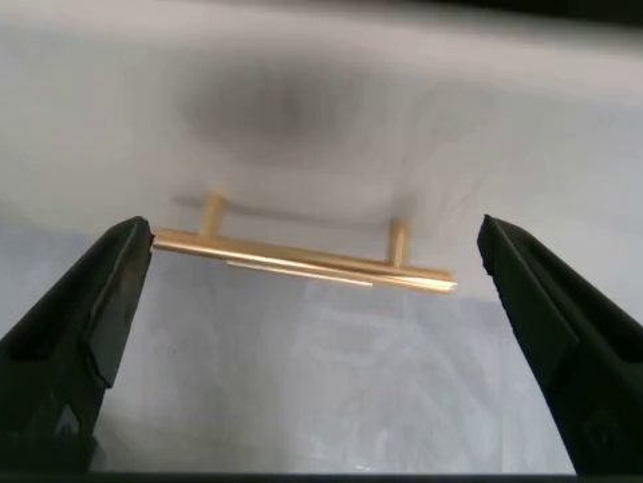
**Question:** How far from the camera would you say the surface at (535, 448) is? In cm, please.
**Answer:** ~57.6 cm

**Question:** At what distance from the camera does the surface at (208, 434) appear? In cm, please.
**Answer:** ~56.5 cm

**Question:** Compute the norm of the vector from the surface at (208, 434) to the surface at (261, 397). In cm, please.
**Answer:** ~8.4 cm

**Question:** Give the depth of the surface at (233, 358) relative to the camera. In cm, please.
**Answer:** ~59.6 cm

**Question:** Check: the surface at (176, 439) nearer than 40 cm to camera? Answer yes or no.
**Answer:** no

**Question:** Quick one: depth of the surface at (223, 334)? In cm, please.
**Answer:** ~60.6 cm

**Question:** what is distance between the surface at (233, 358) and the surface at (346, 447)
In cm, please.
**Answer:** ~18.7 cm

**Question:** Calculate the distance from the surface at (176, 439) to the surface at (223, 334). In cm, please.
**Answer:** ~14.8 cm

